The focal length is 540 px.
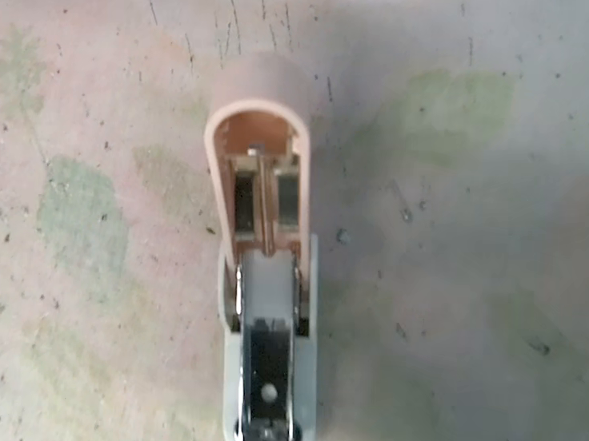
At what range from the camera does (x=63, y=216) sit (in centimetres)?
17.7

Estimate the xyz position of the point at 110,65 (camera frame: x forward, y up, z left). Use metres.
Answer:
(0.183, 0.052, 0.066)

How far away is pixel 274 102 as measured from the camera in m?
0.106

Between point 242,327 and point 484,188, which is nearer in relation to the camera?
point 242,327

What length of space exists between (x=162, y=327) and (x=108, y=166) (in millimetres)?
55

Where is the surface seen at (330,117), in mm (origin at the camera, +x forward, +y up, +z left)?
(179, 31, -10)

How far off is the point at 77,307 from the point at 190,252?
4.3 centimetres

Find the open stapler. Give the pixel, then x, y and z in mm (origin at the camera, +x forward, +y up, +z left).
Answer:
(268,347), at (153, -34, 8)

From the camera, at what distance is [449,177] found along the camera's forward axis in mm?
176

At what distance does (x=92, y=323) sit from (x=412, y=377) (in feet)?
0.333

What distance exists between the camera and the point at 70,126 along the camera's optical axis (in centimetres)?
18.1

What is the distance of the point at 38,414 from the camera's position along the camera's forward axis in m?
0.170

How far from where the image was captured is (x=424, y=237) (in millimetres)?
174

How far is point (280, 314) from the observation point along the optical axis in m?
0.154

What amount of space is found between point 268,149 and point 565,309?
0.340ft

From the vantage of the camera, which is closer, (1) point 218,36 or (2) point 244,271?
(2) point 244,271

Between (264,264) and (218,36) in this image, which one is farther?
(218,36)

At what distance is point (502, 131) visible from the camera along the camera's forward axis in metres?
0.177
